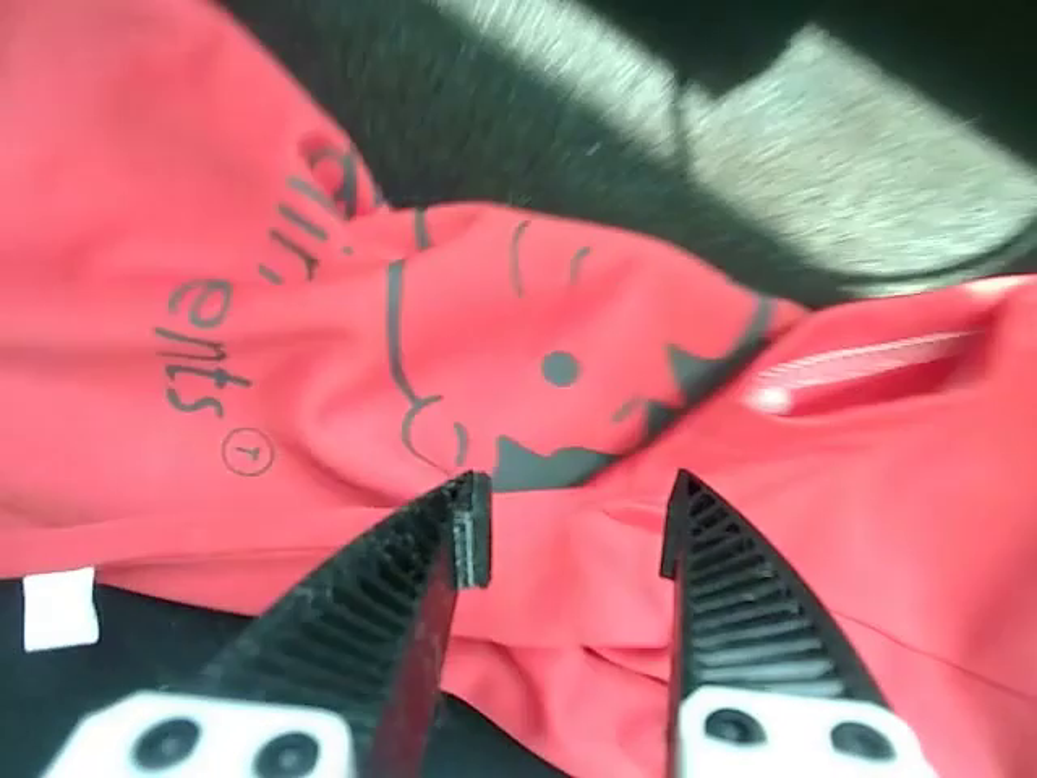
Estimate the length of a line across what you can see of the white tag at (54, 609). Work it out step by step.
Actual size ~ 1.6 cm
Edges: (24, 613), (94, 606)
Size in the image = sqrt((94 - 24)**2 + (613 - 606)**2) = 70 px
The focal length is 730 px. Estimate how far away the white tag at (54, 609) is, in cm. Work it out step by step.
Depth = focal length * actual size / size in the image = 730 * 1.6 / 70 = 16.7 cm
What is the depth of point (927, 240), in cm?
17.1
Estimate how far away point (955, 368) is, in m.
0.167
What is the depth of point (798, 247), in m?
0.169
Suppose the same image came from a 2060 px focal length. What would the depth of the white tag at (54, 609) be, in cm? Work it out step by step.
Depth = focal length * actual size / size in the image = 2060 * 1.6 / 70 = 47.1 cm
